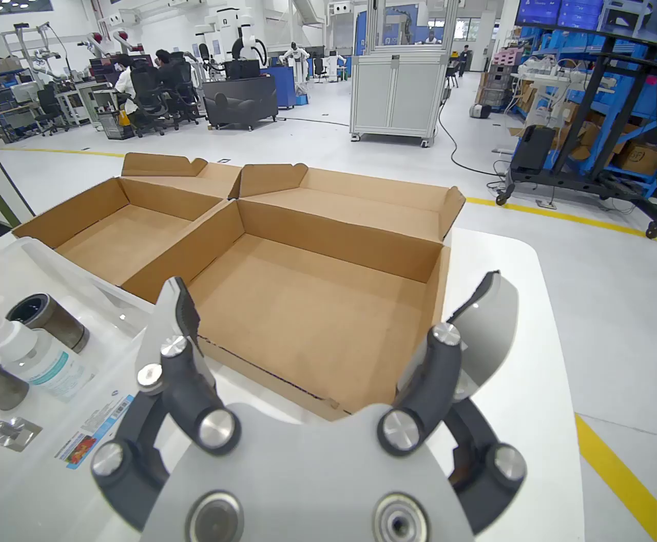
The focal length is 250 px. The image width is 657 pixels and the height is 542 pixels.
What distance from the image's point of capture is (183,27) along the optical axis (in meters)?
4.833

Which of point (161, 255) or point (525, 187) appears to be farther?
point (525, 187)

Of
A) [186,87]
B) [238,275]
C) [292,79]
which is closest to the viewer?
[238,275]

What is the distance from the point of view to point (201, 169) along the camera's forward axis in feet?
2.259

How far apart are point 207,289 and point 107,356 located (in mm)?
136

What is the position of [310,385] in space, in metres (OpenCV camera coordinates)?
(-0.008, 0.126, 0.246)

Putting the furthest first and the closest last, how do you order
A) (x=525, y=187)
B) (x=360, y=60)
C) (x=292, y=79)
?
1. (x=292, y=79)
2. (x=360, y=60)
3. (x=525, y=187)

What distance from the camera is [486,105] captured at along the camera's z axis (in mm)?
3215

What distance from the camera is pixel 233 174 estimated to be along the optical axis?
2.171 feet

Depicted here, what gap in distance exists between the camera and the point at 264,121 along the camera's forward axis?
4024 millimetres

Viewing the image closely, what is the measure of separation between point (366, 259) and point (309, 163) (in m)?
2.310

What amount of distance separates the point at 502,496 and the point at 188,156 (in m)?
3.353

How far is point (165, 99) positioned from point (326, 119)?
8.332ft

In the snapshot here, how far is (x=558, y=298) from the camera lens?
39.75 inches

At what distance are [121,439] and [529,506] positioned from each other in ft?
0.925

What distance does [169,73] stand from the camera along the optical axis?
11.836 ft

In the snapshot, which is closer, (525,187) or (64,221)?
(64,221)

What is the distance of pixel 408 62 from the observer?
2195 millimetres

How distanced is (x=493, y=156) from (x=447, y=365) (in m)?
2.993

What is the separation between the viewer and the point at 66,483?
0.593 ft

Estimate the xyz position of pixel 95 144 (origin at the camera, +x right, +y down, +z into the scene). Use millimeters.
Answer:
(-3313, -1738, 3472)

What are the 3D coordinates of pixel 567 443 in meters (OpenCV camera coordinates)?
(0.225, 0.164, 0.190)

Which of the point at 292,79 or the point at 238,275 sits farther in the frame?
the point at 292,79
